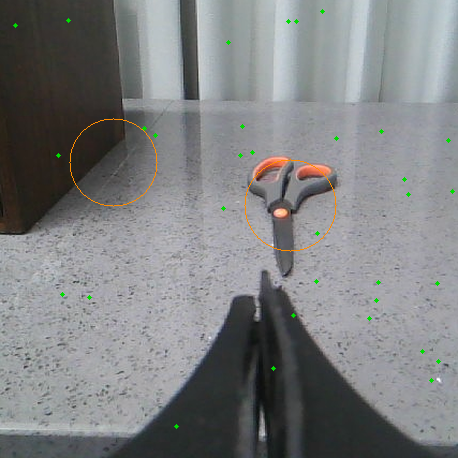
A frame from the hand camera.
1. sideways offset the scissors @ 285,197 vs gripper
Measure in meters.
For the fingers to line up with the scissors @ 285,197, the hand should shift 0.021 meters to the right.
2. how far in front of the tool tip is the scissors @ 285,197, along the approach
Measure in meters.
Ignoring sideways offset, the scissors @ 285,197 are ahead of the fingertips along the tool axis by 0.302 meters.
